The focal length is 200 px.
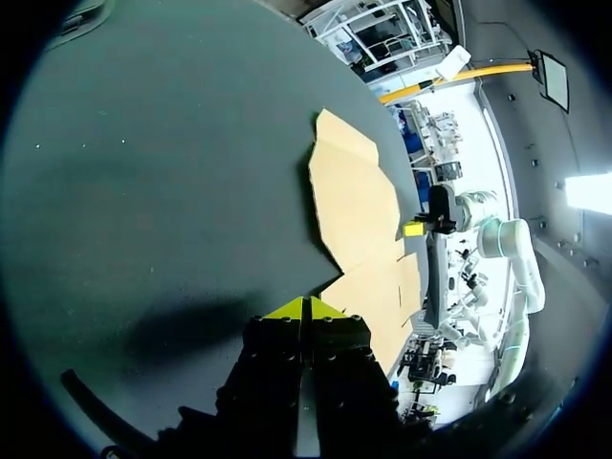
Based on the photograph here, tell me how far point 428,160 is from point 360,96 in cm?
419.5

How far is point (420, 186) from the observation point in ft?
12.538

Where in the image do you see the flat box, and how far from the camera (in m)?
(359,205), 0.238 m

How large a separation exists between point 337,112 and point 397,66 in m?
3.927

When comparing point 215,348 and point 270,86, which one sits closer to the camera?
point 215,348

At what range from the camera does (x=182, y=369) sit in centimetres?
6.9

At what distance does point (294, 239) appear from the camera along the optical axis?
5.88 inches

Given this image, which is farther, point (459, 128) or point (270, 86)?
point (459, 128)

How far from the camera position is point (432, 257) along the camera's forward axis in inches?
45.75

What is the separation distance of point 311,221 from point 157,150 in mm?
126

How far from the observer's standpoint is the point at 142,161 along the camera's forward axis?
0.074 metres

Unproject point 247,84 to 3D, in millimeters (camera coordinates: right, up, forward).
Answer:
(-50, 115, 133)

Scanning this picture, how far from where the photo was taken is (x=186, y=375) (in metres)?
0.069

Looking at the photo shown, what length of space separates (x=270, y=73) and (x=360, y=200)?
181 mm

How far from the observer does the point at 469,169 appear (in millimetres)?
3343

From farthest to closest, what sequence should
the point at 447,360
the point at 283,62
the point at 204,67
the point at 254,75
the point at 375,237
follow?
the point at 447,360, the point at 375,237, the point at 283,62, the point at 254,75, the point at 204,67

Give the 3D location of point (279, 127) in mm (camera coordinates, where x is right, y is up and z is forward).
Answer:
(-23, 81, 155)

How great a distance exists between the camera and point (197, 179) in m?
0.098
